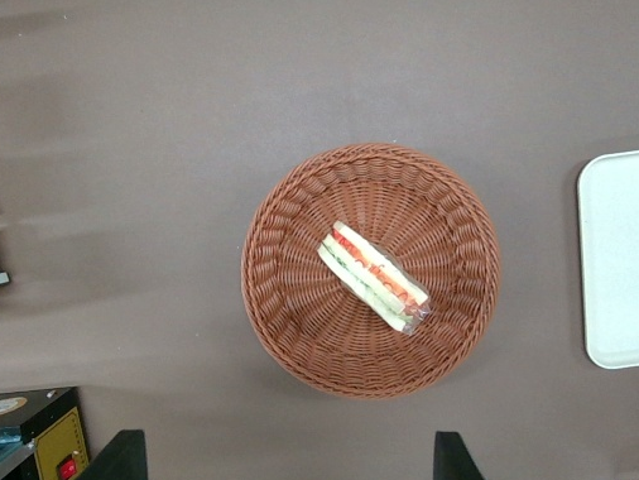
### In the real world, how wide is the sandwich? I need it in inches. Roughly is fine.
approximately 2 inches

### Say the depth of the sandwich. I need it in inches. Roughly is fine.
approximately 20 inches

